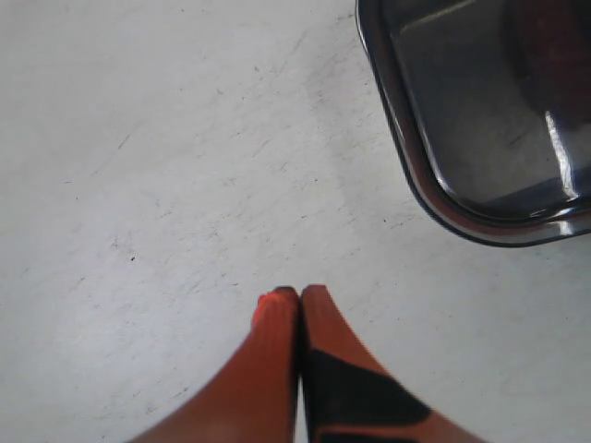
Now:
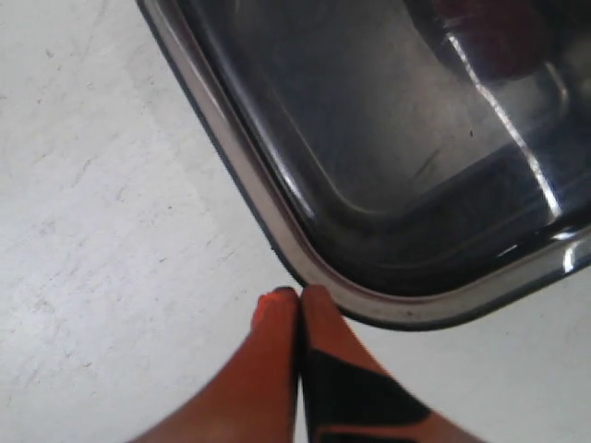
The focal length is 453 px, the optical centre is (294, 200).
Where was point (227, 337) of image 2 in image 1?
[341, 281]
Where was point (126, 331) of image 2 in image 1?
[268, 264]
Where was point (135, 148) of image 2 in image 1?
[300, 136]
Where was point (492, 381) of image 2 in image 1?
[551, 355]
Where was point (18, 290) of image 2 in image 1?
[200, 221]
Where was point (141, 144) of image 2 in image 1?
[305, 134]
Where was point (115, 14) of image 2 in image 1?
[305, 49]
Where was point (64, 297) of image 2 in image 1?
[230, 232]
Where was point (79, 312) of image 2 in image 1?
[238, 244]
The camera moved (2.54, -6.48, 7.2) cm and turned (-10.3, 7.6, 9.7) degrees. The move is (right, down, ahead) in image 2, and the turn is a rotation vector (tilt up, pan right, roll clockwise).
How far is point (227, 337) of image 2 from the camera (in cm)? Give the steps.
Same point in image 1: (341, 281)
Lens distortion: small
Corrected for the turn = (341, 281) rotated by (10.3, -7.6, -9.7) degrees = (286, 195)
Shift in y = 195 − 337 = -142 px
Pixels from centre = 195 − 200 = -5 px
Depth = (focal length × move down − pixels from centre × move ahead) ÷ shift = (453 × (-6.48) − (-5) × 7.2) ÷ (-142) = (-2935.44 − (-36)) ÷ (-142) = -2899.44 ÷ (-142) = 20.4 cm
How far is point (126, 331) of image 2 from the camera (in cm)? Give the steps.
Same point in image 1: (268, 264)
Lens distortion: small
Corrected for the turn = (268, 264) rotated by (10.3, -7.6, -9.7) degrees = (212, 191)
Shift in y = 191 − 331 = -140 px
Pixels from centre = 191 − 200 = -9 px
Depth = (focal length × move down − pixels from centre × move ahead) ÷ shift = (453 × (-6.48) − (-9) × 7.2) ÷ (-140) = (-2935.44 − (-64.8)) ÷ (-140) = -2870.64 ÷ (-140) = 20.5 cm
